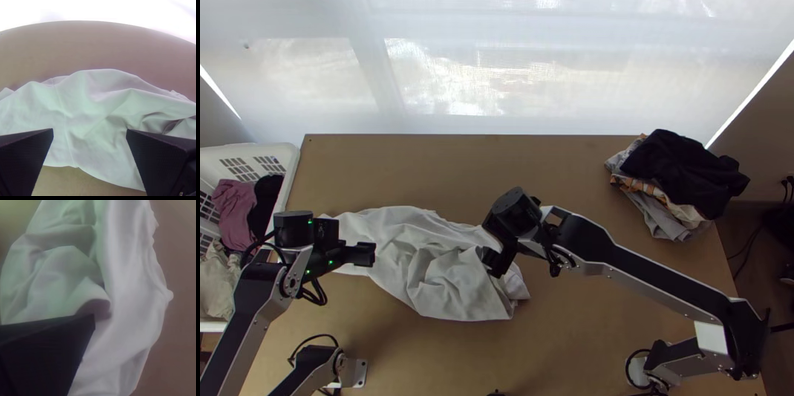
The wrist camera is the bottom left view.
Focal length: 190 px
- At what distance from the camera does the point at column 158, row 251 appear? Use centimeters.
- 31.3 cm.
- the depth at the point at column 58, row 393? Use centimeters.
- 8.4 cm.
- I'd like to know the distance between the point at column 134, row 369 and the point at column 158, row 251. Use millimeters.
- 197 mm.
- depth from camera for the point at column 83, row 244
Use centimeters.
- 30.4 cm.
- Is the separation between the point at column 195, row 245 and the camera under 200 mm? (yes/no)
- No.
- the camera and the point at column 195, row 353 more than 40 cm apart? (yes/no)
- No.
